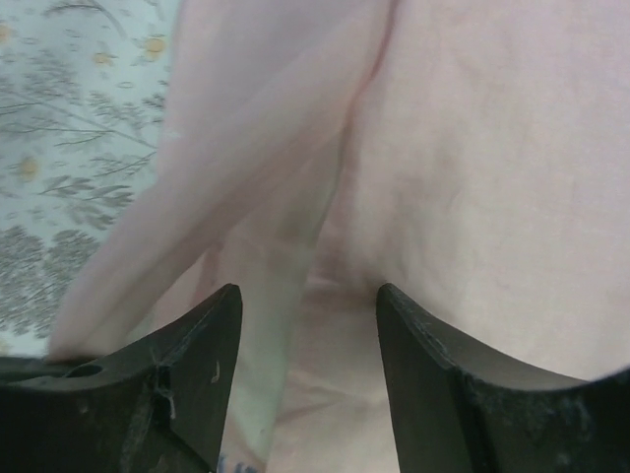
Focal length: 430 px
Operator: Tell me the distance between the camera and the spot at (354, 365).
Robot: 0.140 m.
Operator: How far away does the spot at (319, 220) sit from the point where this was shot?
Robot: 0.144 m.
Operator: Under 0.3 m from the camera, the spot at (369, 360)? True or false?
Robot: True.
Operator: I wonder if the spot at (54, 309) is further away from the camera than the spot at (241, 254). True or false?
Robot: True.
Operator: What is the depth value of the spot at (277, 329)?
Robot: 0.146 m.
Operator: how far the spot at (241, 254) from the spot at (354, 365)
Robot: 0.054 m.
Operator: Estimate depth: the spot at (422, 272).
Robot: 0.138 m.
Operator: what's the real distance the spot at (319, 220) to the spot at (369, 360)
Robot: 0.049 m.
